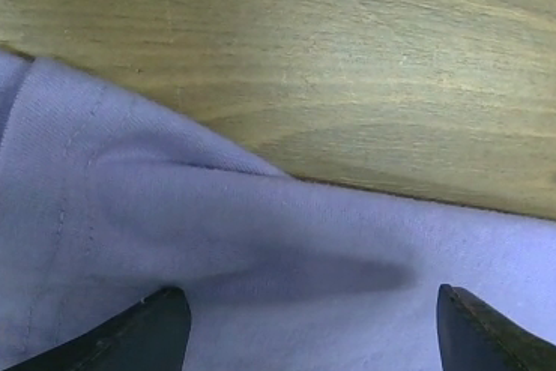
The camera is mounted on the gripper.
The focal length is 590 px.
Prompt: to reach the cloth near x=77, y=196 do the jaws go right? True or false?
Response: False.

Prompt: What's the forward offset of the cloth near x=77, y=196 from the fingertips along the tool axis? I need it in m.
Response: 0.010 metres.

